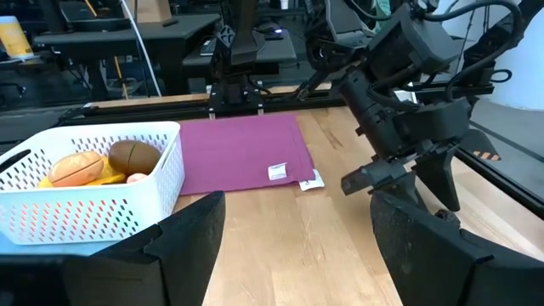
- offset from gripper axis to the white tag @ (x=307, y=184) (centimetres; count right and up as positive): (3.5, -11.3)
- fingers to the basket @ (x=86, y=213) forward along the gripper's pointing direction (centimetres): 14.5
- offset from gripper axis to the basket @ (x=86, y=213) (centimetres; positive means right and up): (-20.3, -9.6)
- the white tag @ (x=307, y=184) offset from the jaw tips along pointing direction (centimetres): 25.2
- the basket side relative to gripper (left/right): left
